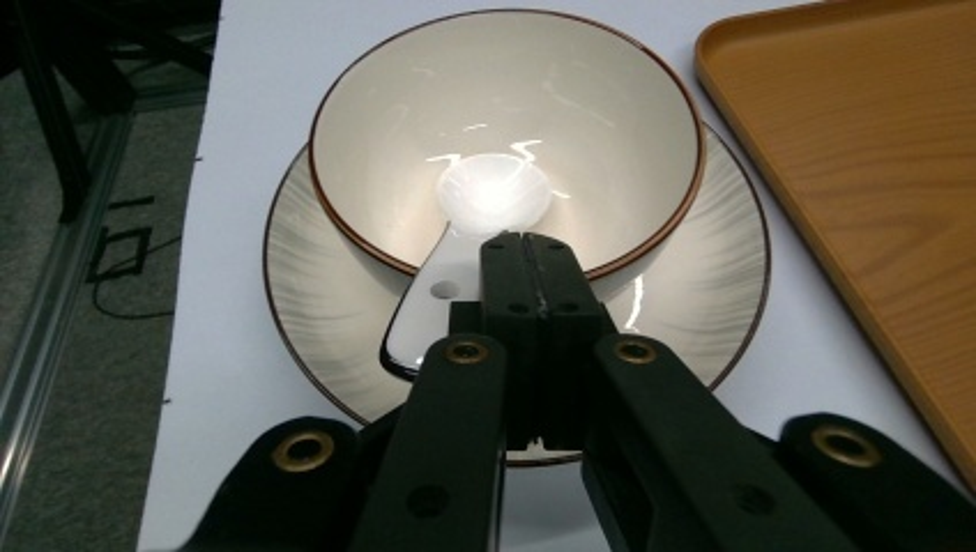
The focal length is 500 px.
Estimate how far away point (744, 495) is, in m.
0.051
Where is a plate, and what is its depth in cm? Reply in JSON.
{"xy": [687, 297], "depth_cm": 18.1}
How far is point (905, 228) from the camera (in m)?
0.203
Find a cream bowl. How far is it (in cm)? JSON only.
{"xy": [523, 83], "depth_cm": 18.4}
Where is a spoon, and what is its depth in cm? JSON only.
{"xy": [493, 187], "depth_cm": 19.9}
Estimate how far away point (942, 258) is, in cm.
19.5
